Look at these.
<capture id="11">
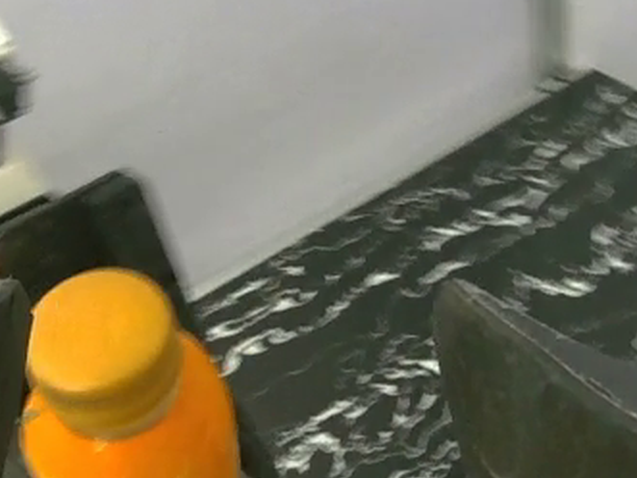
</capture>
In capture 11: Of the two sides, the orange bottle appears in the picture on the left.
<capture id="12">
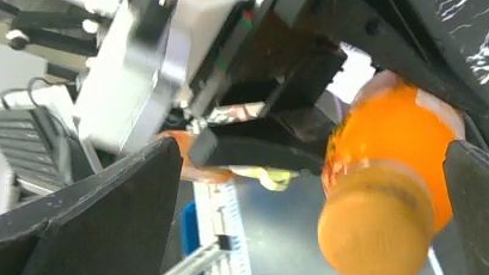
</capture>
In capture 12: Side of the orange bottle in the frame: right.
